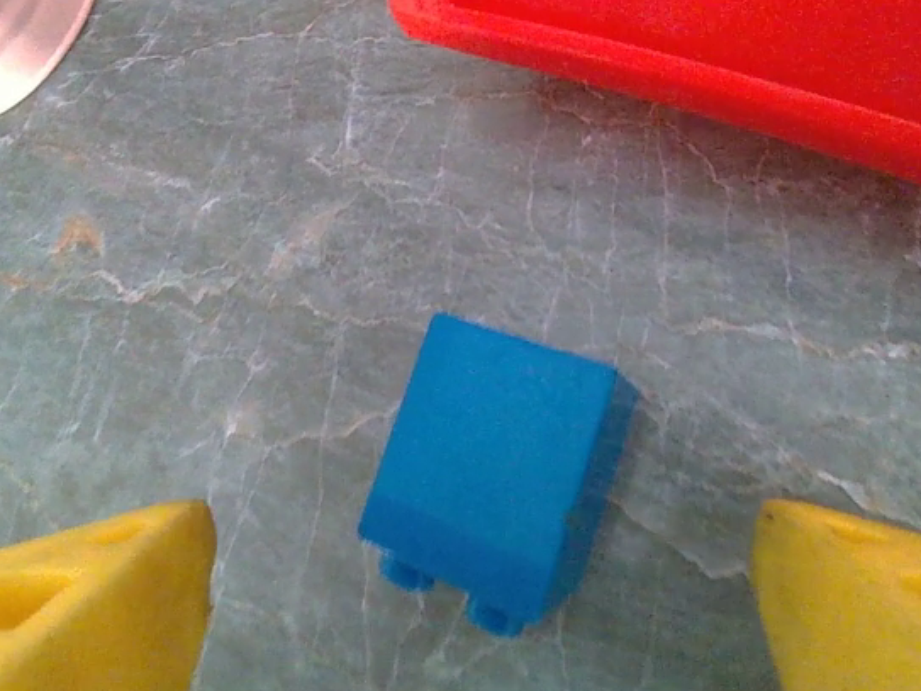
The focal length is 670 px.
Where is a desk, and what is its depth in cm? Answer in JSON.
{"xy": [238, 221], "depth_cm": 16.9}
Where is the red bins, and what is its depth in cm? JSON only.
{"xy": [696, 0], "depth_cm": 10.0}
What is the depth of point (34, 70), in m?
0.205
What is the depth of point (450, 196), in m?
0.151
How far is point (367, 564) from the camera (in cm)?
13.6
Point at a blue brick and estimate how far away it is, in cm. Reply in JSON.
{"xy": [501, 484], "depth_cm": 9.8}
